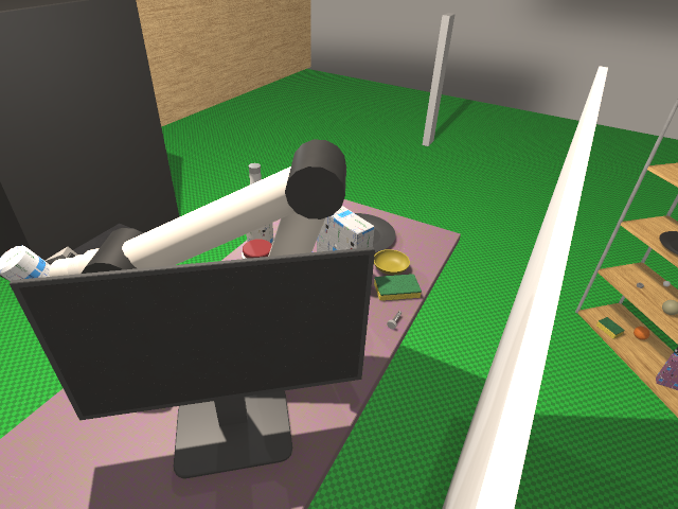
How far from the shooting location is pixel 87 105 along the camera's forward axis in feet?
7.100

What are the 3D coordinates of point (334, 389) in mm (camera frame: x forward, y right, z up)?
(1002, -10, -295)

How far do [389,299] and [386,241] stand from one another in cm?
26.2

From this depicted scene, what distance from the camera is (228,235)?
2.745ft

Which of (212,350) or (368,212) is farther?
(368,212)

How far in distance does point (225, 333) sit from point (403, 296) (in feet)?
1.986

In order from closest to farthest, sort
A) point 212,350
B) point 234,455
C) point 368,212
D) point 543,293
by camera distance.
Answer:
1. point 543,293
2. point 212,350
3. point 234,455
4. point 368,212

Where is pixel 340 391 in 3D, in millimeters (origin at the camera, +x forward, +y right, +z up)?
(998, 3, -298)

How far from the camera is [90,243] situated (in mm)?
2387

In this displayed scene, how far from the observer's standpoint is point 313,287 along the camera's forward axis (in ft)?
2.389

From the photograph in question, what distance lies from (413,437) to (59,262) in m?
1.441

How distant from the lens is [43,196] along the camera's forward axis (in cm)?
211.3

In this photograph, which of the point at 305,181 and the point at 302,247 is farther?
the point at 302,247

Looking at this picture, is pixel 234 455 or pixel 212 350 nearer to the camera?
pixel 212 350

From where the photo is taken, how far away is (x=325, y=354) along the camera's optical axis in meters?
0.830

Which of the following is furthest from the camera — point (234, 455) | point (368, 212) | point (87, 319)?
point (368, 212)

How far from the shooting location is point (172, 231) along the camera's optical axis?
83.5cm

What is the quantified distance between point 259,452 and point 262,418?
0.073m

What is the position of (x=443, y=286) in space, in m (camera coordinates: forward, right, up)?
(2.586, 0.587, -0.182)

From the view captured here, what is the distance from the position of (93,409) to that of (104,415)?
0.023 m

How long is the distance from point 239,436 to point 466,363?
58.76 inches

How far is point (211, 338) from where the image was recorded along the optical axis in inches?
29.51

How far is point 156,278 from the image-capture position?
25.87 inches
